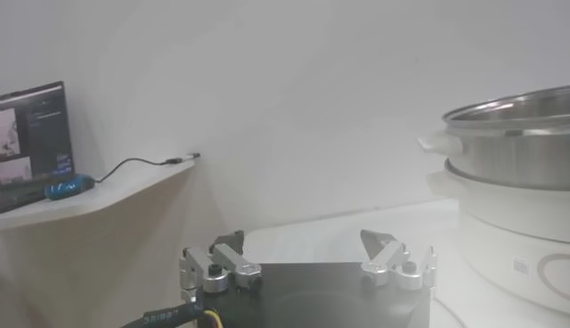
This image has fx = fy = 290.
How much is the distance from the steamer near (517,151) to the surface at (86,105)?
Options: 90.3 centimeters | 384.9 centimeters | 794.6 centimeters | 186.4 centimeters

90.3 centimeters

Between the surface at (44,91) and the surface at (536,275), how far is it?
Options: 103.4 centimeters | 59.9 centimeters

103.4 centimeters

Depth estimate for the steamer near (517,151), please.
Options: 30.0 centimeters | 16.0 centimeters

30.0 centimeters

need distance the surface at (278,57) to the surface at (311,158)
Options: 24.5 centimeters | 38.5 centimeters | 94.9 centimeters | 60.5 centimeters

24.5 centimeters

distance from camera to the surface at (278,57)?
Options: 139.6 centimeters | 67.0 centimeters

67.0 centimeters

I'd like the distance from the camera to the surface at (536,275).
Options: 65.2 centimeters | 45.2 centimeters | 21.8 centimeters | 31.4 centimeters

31.4 centimeters

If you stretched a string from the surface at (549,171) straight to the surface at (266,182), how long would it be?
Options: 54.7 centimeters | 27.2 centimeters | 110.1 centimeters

54.7 centimeters

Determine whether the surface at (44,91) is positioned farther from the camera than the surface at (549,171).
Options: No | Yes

Yes

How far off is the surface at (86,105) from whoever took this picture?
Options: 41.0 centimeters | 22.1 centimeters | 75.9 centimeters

75.9 centimeters

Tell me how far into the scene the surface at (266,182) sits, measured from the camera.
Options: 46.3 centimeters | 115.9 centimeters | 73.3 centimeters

73.3 centimeters

